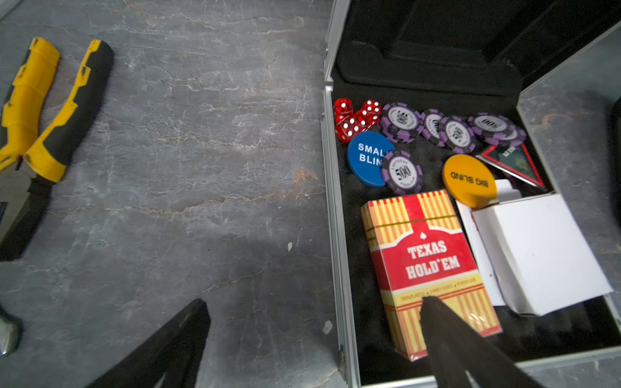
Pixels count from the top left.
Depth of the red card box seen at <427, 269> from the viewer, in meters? It's 0.14 m away.
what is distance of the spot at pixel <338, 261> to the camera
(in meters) It's about 0.15 m away.
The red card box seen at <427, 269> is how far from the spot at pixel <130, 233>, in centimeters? I'd say 21 cm.
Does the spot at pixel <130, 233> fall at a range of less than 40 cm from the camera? yes
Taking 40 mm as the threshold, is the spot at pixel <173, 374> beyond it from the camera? yes
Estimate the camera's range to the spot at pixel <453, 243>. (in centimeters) It's 15 cm away.
